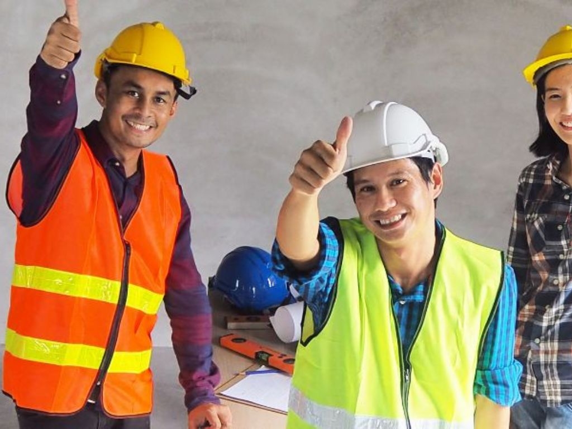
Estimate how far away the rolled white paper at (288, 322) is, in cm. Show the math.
Opposite edges: (289, 304), (289, 343)
Actual size ≈ 14.0 cm
Apparent size = 343 - 304 = 39 px
Focal length ≈ 790 px
Depth = focal length * actual size / apparent size = 790 * 14.0 / 39 = 283.6 cm
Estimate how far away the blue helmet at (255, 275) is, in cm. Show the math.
Opposite edges: (228, 252), (286, 304)
Actual size ≈ 30.1 cm
Apparent size = sqrt((286 - 228)^2 + (304 - 252)^2) = 78 px
Depth = focal length * actual size / apparent size = 790 * 30.1 / 78 = 304.9 cm
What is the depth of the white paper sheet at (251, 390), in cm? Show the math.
Opposite edges: (220, 392), (287, 410)
Actual size ≈ 21.4 cm
Apparent size = sqrt((287 - 220)^2 + (410 - 392)^2) = 69 px
Depth = focal length * actual size / apparent size = 790 * 21.4 / 69 = 245.0 cm
